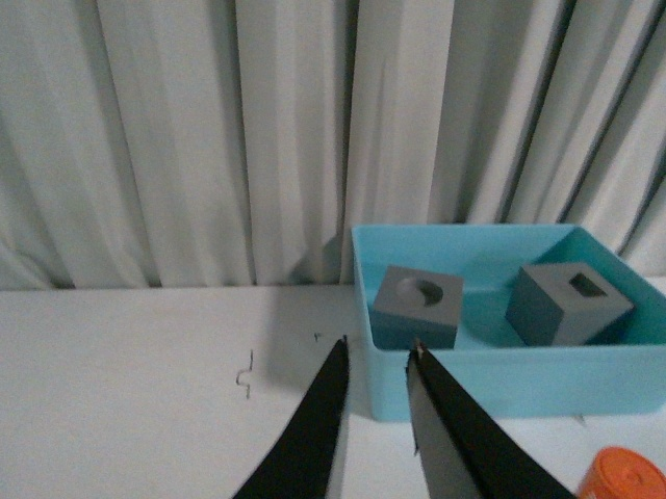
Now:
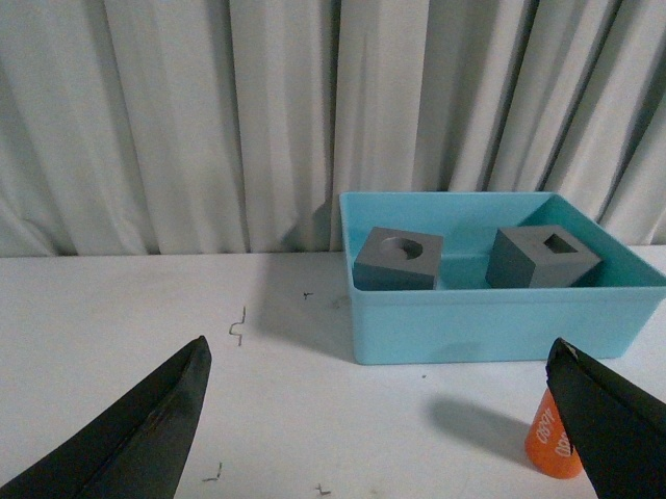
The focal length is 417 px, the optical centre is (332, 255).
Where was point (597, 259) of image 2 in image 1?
[629, 304]
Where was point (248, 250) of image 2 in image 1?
[254, 282]
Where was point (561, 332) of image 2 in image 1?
[596, 388]
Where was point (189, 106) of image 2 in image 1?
[192, 135]
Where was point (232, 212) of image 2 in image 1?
[237, 243]
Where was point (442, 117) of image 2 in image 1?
[462, 145]
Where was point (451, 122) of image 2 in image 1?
[471, 150]
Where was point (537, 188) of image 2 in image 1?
[560, 217]
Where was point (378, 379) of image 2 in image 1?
[397, 439]
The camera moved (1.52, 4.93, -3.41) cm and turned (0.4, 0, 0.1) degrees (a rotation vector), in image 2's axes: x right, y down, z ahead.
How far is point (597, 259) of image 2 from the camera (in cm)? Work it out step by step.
Same point in image 1: (629, 304)
Lens distortion: small
Corrected for the turn = (629, 304) rotated by (-0.4, 0, -0.1) degrees = (629, 306)
Shift in y = 306 - 259 = 47 px
Pixels from centre = 306 - 255 = 51 px
Depth = (focal length * move down - pixels from centre * move ahead) / shift = (417 * 4.93 - 51 * (-3.41)) / 47 = (2055.81 - (-173.91)) / 47 = 2229.72 / 47 = 47.4 cm
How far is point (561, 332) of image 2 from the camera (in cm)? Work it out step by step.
Same point in image 1: (596, 388)
Lens distortion: small
Corrected for the turn = (596, 388) rotated by (-0.4, 0, -0.1) degrees = (597, 391)
Shift in y = 391 - 332 = 59 px
Pixels from centre = 391 - 255 = 136 px
Depth = (focal length * move down - pixels from centre * move ahead) / shift = (417 * 4.93 - 136 * (-3.41)) / 59 = (2055.81 - (-463.76)) / 59 = 2519.57 / 59 = 42.7 cm
